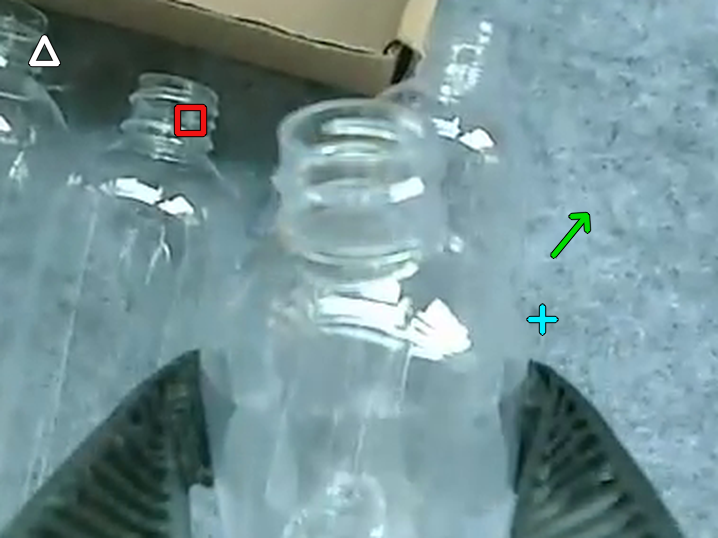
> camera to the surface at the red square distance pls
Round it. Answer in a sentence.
Along the camera's viewing axis, the surface at the red square is 18 cm out.
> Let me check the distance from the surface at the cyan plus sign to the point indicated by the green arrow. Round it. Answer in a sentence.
The estimated distance from the point indicated by the green arrow to the surface at the cyan plus sign is 3 cm.
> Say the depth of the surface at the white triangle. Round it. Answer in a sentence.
The camera sees the surface at the white triangle at a depth of 21 cm.
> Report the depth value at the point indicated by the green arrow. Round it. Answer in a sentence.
In this image, the depth of the point indicated by the green arrow is roughly 21 cm.
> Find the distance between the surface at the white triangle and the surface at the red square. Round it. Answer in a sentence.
The Euclidean distance from the surface at the white triangle to the surface at the red square measures 5 cm.
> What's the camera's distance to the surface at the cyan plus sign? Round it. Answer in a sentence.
From where the picture was taken, the surface at the cyan plus sign is about 20 cm away.
